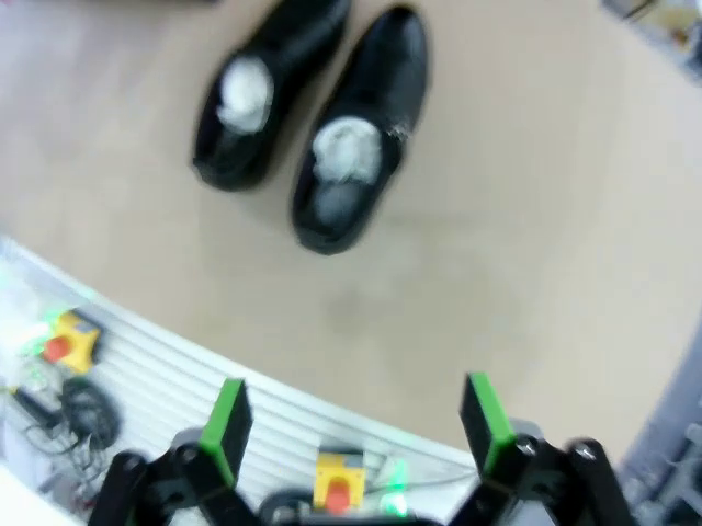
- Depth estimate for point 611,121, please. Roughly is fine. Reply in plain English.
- I'd say 380 mm.
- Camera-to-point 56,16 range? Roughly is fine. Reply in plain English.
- Somewhere near 374 mm.
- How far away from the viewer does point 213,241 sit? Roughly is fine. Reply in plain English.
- Maybe 413 mm.
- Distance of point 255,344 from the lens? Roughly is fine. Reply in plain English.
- Estimated at 428 mm.
